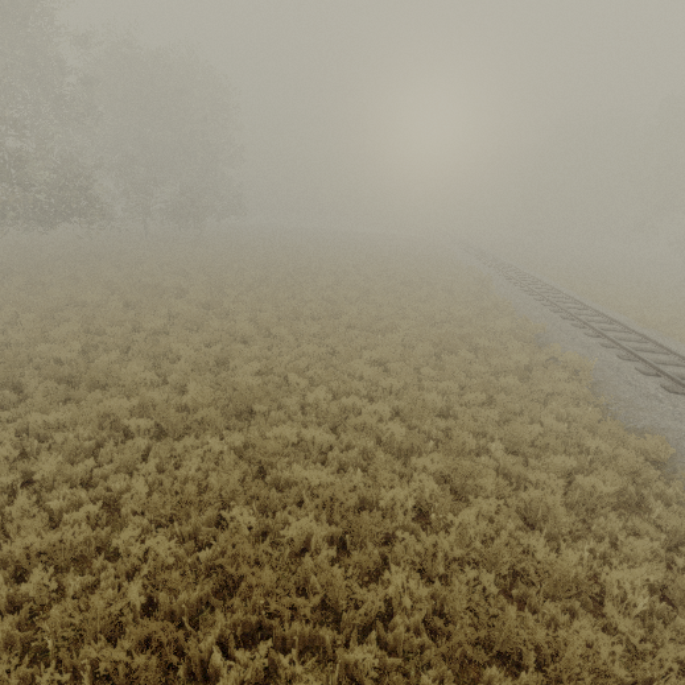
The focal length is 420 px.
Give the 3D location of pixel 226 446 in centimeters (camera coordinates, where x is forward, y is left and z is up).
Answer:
(784, 220, -193)

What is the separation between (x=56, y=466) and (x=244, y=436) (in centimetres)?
327

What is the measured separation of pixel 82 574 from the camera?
18.0ft

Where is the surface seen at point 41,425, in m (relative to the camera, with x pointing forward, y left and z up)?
(8.06, 6.02, -1.64)

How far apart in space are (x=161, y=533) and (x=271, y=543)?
5.22 feet

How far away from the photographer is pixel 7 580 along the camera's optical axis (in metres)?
5.18

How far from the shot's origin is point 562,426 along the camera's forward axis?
32.3 feet

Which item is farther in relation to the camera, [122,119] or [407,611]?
[122,119]

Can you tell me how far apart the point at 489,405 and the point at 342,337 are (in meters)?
5.34

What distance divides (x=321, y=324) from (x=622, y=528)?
10590 mm

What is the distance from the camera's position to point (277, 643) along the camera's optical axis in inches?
191

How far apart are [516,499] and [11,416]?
9994 mm

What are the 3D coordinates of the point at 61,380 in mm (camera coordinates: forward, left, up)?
(9872, 6898, -918)

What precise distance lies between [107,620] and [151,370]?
7043 millimetres

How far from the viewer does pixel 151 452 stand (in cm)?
752

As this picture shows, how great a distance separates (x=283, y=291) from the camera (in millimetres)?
20290

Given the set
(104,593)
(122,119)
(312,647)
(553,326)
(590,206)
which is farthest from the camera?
(590,206)

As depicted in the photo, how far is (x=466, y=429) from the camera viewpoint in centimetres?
943

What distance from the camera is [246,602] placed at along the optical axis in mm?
5247

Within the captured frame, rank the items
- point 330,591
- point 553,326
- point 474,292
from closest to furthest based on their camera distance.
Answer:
point 330,591 → point 553,326 → point 474,292

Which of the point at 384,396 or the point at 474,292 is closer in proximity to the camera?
the point at 384,396

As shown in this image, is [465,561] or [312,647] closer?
[312,647]
